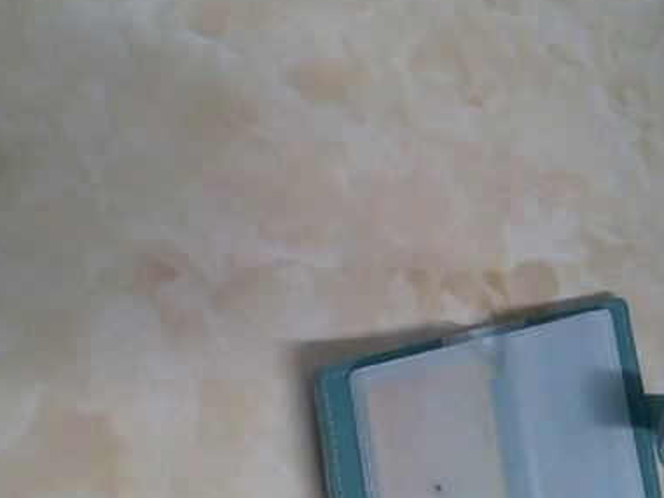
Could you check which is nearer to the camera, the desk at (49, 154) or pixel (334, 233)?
The desk at (49, 154).

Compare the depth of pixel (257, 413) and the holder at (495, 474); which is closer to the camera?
Pixel (257, 413).

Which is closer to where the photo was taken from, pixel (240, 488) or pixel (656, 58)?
Pixel (240, 488).

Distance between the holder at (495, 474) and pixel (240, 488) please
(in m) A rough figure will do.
Approximately 0.09 meters.

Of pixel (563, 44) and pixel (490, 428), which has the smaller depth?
Pixel (490, 428).

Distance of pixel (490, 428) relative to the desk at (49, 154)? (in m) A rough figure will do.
Approximately 0.17 meters.

